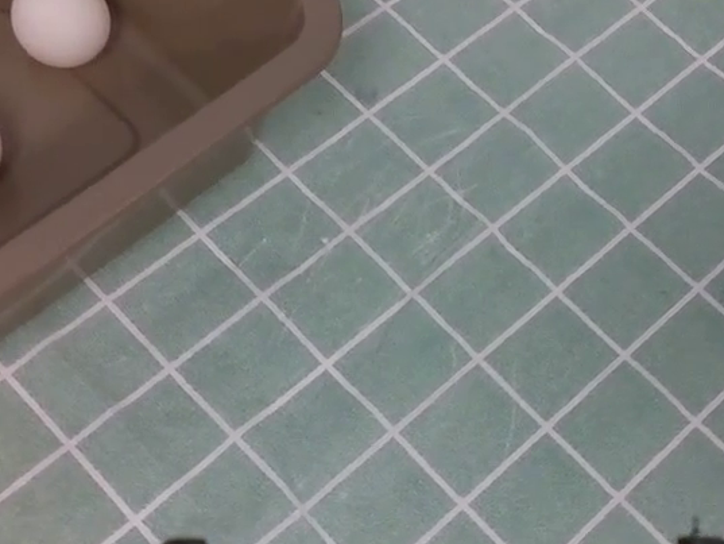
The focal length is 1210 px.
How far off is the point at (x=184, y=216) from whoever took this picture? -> About 51.2 centimetres
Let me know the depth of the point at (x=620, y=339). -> About 50.3 centimetres
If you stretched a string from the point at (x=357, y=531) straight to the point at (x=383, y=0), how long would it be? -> About 26.0 centimetres
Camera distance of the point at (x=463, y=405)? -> About 48.1 centimetres
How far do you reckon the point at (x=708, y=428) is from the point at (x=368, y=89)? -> About 21.2 centimetres
